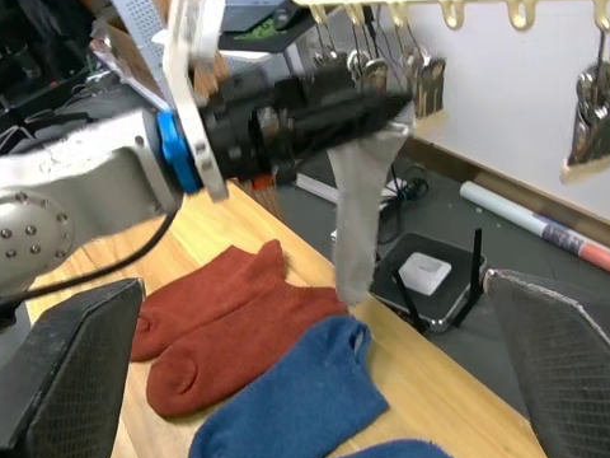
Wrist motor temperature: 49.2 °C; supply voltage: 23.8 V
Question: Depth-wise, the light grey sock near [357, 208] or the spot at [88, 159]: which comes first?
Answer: the spot at [88, 159]

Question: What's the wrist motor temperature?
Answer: 49.2 °C

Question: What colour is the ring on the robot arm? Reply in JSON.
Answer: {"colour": "blue"}

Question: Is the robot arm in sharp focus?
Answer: No, it's somewhat blurred

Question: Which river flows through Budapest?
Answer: The Danube flows through Budapest.

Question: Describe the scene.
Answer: A robot arm with a black gripper holds a limp grey piece of fabric above a light wooden table with red and blue socks on it. Beyond the table edge are a black device with antennas and some cables. Metal clips hang from a row of pale yellow hooks near a white wall.

